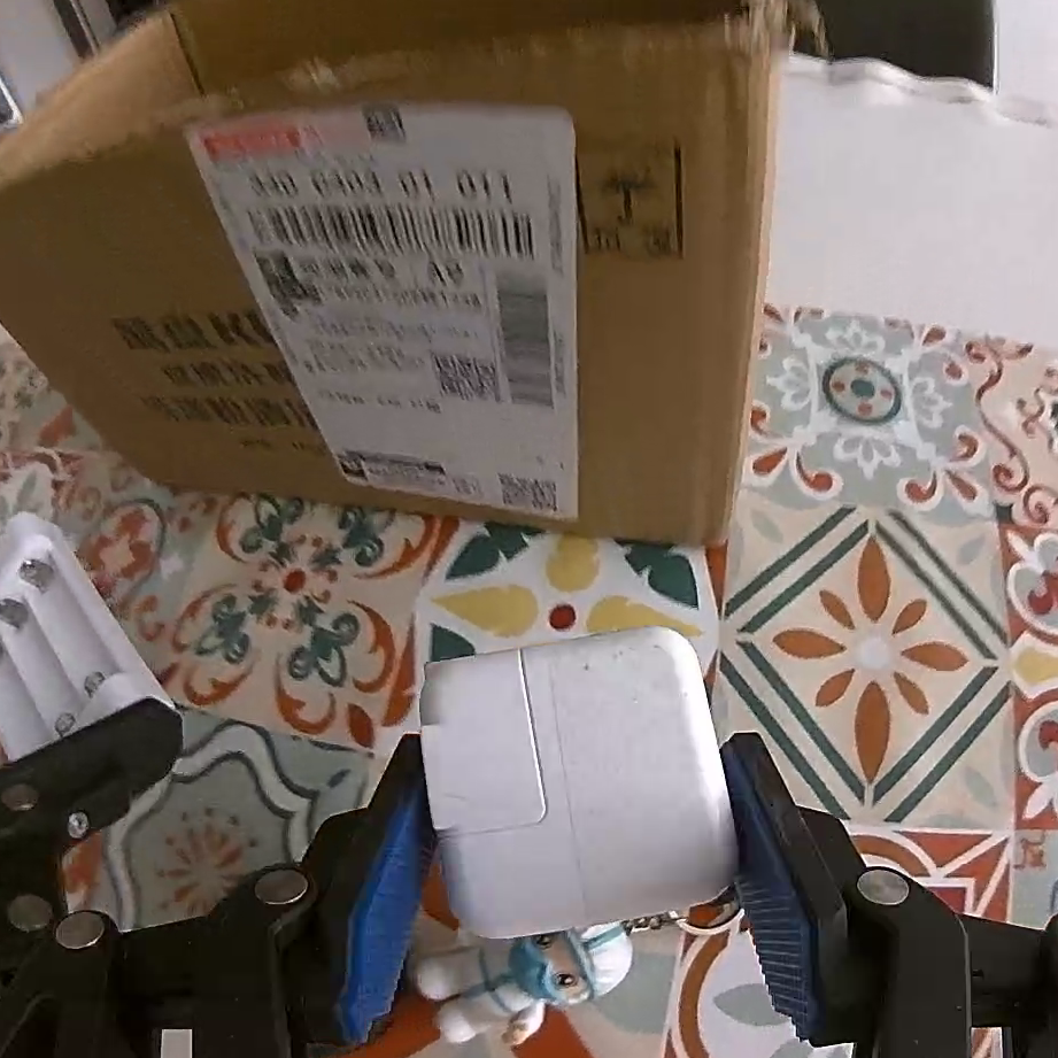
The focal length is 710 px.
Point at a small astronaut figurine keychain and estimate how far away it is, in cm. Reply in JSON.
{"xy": [488, 985], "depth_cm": 14.5}
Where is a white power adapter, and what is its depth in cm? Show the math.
Position in the image: (578, 797)
Edge pixels: (431, 808), (719, 759)
Size in the image = √((719 - 431)² + (808 - 759)²) = 292 px
Real size ≈ 4.2 cm
Distance = focal length · real size / size in the image = 710 · 4.2 / 292 = 10.2 cm
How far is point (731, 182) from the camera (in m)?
0.099
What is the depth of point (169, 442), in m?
0.216
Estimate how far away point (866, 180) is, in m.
0.305
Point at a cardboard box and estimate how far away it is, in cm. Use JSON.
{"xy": [329, 160], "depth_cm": 10.4}
